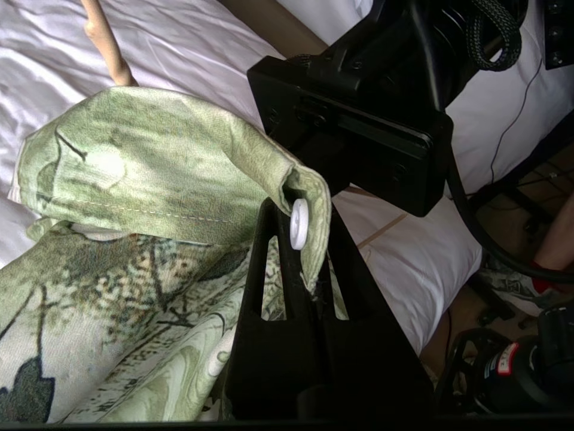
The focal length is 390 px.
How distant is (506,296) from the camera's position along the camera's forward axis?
4.188 feet

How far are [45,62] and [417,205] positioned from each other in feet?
1.781

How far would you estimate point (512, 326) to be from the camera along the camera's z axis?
128.0cm

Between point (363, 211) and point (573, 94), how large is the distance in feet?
2.715

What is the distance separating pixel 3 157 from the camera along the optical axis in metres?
0.420

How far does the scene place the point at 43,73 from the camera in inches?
19.41

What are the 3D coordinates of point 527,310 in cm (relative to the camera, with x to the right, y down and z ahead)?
(75.2, 29.9, 126.0)

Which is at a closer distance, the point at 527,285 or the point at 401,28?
the point at 401,28

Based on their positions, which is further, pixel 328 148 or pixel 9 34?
pixel 9 34

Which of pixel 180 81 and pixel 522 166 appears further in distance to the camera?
pixel 522 166

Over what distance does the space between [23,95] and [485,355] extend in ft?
2.192

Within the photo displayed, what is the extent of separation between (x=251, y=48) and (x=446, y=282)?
1.609 feet

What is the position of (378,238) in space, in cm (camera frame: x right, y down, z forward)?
(12.4, 3.2, 54.3)

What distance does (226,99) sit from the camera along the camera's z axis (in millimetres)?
586

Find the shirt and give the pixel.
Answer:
[130,180]

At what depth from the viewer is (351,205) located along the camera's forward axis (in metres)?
0.556

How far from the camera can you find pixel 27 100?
467 mm

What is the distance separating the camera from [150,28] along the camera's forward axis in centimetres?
59.8
